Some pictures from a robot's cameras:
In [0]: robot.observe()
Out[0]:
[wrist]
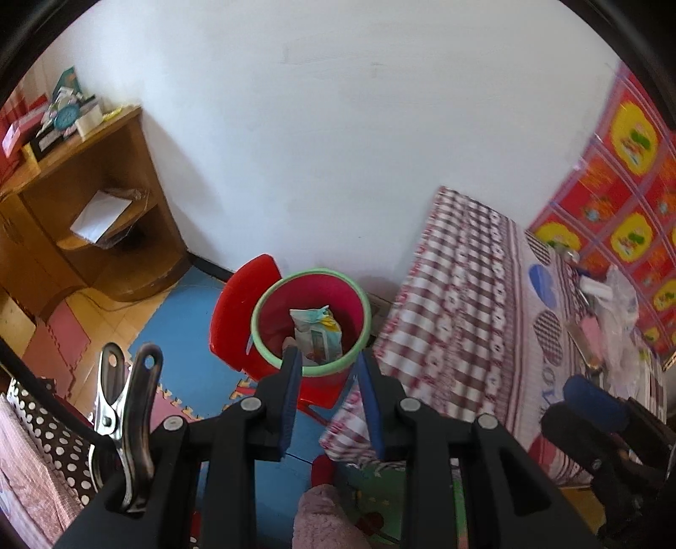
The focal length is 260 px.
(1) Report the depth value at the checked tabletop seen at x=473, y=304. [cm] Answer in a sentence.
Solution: The checked tabletop seen at x=473, y=304 lies at roughly 26.2 centimeters from the camera.
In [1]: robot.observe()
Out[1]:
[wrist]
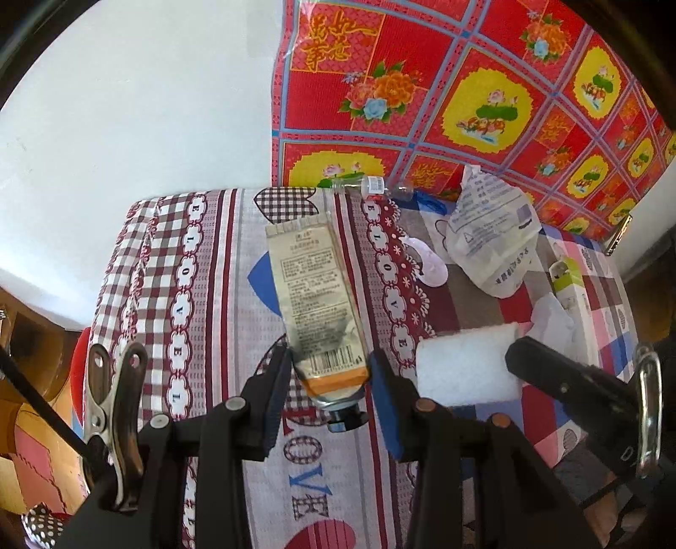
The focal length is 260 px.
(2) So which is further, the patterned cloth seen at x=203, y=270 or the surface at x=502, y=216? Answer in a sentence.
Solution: Looking at the patterned cloth seen at x=203, y=270 and the surface at x=502, y=216, the one further back is the surface at x=502, y=216.
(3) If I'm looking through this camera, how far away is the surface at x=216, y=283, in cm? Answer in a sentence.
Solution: The distance between the lens and the surface at x=216, y=283 is 23.3 centimeters.
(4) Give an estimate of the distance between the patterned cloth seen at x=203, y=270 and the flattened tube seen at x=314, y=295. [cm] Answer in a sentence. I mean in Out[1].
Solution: Taking depth into account, the patterned cloth seen at x=203, y=270 and the flattened tube seen at x=314, y=295 are 15.3 centimeters apart.
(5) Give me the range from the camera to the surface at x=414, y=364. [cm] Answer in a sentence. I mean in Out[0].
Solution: The scene depth at the surface at x=414, y=364 is 21.8 centimeters.
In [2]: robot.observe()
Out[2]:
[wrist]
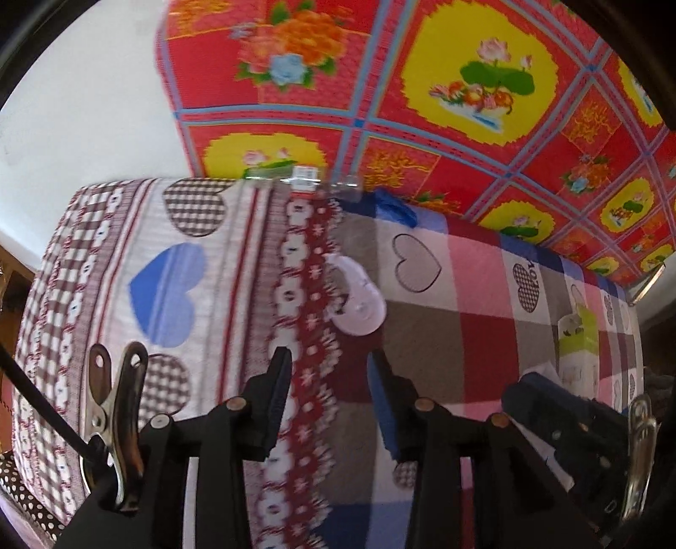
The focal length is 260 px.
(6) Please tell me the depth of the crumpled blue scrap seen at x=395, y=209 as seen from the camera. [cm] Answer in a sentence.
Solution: The range from the camera to the crumpled blue scrap seen at x=395, y=209 is 22.6 centimeters.
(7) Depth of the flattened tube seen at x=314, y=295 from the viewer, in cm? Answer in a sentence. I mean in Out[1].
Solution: Seen from the camera, the flattened tube seen at x=314, y=295 lies at a depth of 13.8 centimeters.
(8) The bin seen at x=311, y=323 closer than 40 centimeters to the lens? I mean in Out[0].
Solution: No.
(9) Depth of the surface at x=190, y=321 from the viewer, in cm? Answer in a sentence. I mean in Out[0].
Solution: Seen from the camera, the surface at x=190, y=321 lies at a depth of 99.1 centimeters.
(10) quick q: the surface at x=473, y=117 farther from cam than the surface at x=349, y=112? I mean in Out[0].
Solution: No.
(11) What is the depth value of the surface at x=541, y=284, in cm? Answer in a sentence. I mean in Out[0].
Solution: From the lens, the surface at x=541, y=284 is about 29.8 centimeters away.
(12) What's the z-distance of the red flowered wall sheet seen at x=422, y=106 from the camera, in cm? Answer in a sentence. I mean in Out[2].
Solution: The distance between the camera and the red flowered wall sheet seen at x=422, y=106 comes out to 14.3 centimeters.
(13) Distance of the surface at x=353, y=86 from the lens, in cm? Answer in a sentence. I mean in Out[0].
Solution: The surface at x=353, y=86 sits 31.4 centimeters from the camera.
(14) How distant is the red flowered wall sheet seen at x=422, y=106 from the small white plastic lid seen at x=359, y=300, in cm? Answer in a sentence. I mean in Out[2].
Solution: Measured in 3D, the distance from the small white plastic lid seen at x=359, y=300 to the red flowered wall sheet seen at x=422, y=106 is 15.2 centimeters.
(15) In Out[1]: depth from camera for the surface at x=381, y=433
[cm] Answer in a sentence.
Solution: The scene depth at the surface at x=381, y=433 is 20.0 centimeters.
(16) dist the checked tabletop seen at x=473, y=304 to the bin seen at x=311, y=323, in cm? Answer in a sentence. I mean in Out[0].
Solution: As the crow flies, the checked tabletop seen at x=473, y=304 to the bin seen at x=311, y=323 is 43.9 centimeters.
